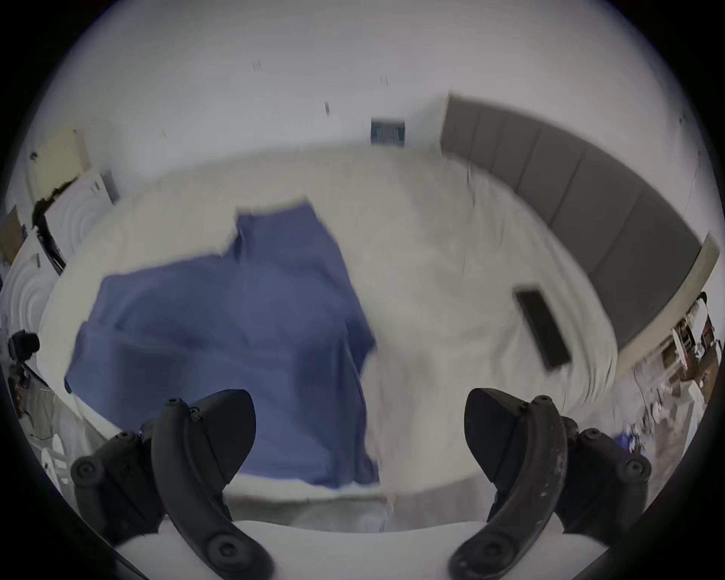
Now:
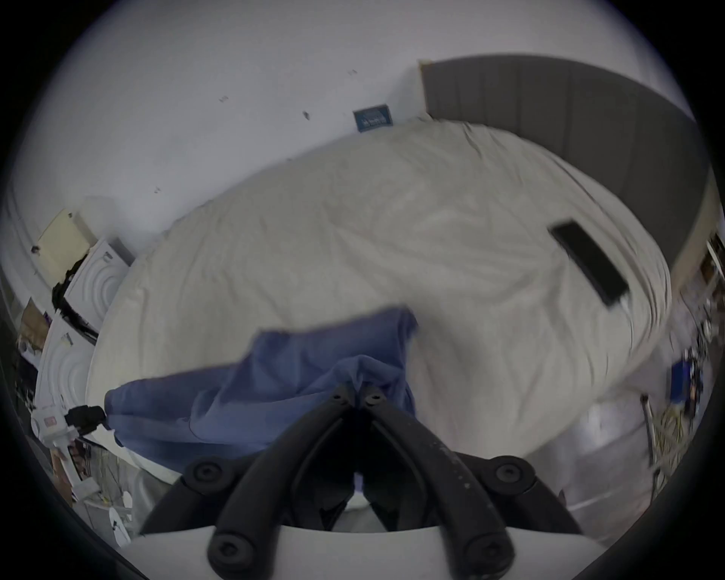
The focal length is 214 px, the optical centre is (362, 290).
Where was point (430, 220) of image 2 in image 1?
[411, 253]
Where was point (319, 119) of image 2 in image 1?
[337, 116]
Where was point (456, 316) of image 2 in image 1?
[412, 348]
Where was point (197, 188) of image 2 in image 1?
[198, 143]
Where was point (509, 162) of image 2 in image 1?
[499, 218]
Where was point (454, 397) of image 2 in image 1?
[395, 418]
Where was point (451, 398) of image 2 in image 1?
[392, 418]
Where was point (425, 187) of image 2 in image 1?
[416, 219]
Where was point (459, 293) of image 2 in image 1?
[419, 328]
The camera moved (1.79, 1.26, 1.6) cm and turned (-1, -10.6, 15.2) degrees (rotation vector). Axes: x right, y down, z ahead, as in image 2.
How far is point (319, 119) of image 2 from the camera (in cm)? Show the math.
Same point in image 1: (337, 116)
Lens distortion: too large to triangulate
Depth by eye ≈ 80.9 cm
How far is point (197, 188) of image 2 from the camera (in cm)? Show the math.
Same point in image 1: (198, 143)
Lens distortion: too large to triangulate
Depth by eye ≈ 87.3 cm
